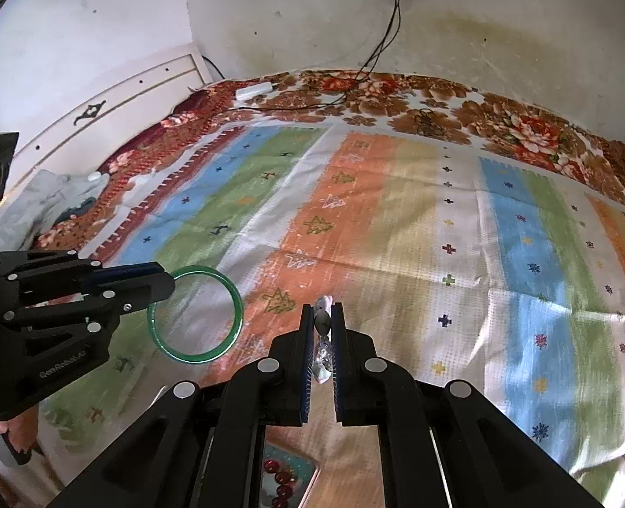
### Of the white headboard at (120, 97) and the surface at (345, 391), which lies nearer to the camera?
surface at (345, 391)

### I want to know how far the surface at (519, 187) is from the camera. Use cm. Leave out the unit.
42.8

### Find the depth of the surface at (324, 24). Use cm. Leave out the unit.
71.4

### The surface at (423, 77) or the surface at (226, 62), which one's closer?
surface at (423, 77)

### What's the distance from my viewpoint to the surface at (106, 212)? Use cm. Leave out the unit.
49.0

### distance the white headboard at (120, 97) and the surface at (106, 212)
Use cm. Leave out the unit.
57.2

